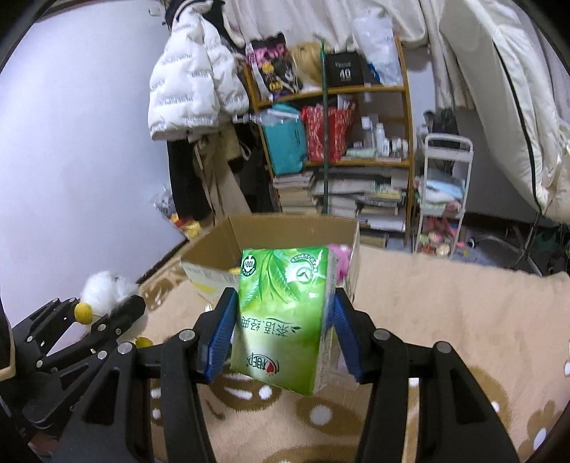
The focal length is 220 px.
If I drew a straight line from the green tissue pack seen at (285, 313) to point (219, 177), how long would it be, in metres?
approximately 1.087 m

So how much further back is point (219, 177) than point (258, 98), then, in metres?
approximately 0.198 m

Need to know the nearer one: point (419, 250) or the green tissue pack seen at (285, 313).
the green tissue pack seen at (285, 313)

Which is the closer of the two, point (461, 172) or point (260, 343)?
point (260, 343)

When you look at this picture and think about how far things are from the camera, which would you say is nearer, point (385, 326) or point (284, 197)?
point (385, 326)

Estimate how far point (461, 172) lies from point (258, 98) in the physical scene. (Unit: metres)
approximately 1.018 m

